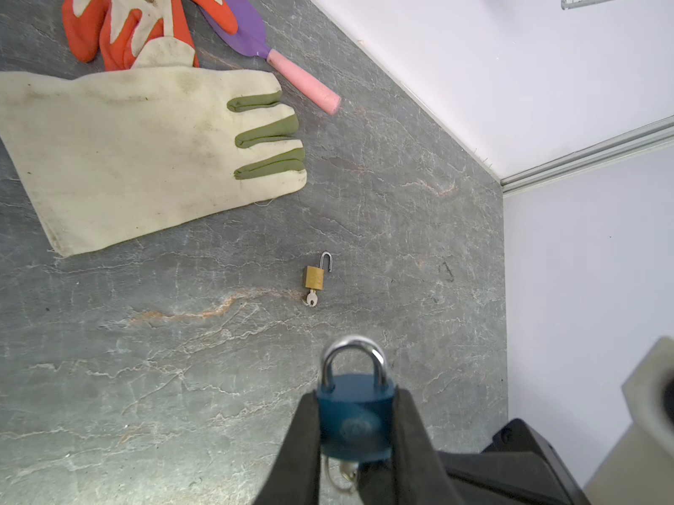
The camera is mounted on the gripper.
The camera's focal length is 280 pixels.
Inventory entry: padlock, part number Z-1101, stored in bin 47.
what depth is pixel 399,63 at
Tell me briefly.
Around 520 millimetres.
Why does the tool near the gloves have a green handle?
Its handle is pink, not green.
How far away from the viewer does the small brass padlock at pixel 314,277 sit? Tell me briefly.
Roughly 346 millimetres.
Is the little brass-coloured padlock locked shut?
No, it's open.
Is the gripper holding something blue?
Yes, it's holding a blue padlock.
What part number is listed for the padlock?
The padlock's part number is Z-1101.
